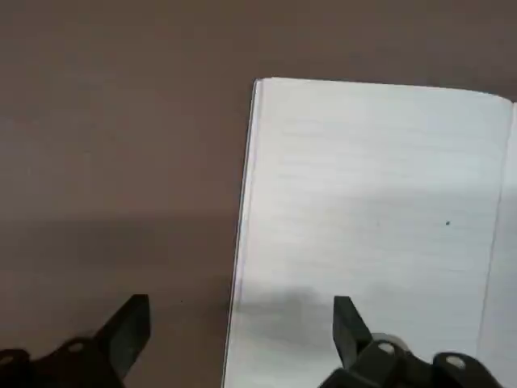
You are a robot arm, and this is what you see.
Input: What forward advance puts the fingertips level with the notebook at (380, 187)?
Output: 30 mm
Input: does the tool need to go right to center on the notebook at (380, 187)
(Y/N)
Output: Y
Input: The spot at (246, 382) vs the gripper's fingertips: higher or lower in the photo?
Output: lower
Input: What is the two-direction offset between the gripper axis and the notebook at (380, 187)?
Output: right 76 mm; up 53 mm
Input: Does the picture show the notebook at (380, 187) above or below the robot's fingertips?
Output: above
